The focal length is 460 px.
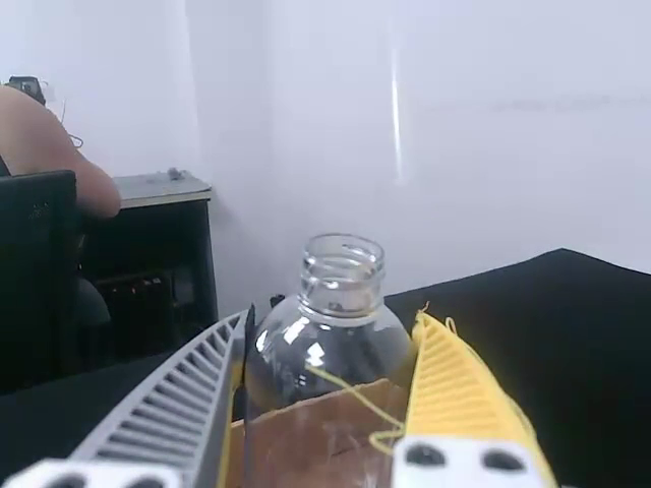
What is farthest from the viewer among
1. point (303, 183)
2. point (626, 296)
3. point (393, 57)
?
point (303, 183)

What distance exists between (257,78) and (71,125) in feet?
2.41

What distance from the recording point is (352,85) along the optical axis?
1.16 m

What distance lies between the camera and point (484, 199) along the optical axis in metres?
0.86

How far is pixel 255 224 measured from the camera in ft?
5.78

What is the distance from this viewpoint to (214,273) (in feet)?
5.91

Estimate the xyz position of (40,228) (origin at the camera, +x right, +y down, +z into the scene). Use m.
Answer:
(-0.368, -0.014, 0.625)

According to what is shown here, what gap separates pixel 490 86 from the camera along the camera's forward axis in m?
0.81

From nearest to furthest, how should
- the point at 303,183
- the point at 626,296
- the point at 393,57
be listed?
the point at 626,296 < the point at 393,57 < the point at 303,183

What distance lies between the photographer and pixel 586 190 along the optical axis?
2.260 feet

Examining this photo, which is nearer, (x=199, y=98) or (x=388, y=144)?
(x=388, y=144)

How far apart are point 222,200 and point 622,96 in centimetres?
134.3

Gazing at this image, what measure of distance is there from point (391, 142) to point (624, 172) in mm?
519

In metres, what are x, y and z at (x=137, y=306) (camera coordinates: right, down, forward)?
(-0.639, 0.246, 1.688)

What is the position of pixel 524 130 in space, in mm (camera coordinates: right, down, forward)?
(348, -179, 768)

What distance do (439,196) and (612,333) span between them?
501mm

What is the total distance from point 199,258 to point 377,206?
34.41 inches

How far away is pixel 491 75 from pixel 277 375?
82.9 cm

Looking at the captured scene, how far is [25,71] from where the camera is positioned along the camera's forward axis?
168.3 centimetres

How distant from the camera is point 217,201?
1734 mm

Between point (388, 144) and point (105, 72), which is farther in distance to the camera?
point (105, 72)

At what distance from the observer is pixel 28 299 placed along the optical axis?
0.65 metres
